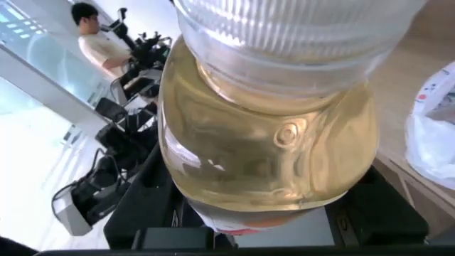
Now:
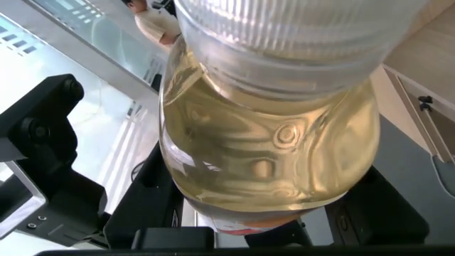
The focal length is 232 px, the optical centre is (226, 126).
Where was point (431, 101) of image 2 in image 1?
hidden
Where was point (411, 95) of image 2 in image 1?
hidden
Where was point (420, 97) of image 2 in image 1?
hidden
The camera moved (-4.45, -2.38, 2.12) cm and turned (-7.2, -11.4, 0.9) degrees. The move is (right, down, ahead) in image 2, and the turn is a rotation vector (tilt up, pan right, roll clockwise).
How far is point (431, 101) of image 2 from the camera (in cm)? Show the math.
Same point in image 1: hidden, so can't triangulate
Estimated depth ≈ 53.5 cm
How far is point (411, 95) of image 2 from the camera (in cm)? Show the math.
Same point in image 1: hidden, so can't triangulate
Estimated depth ≈ 57.7 cm
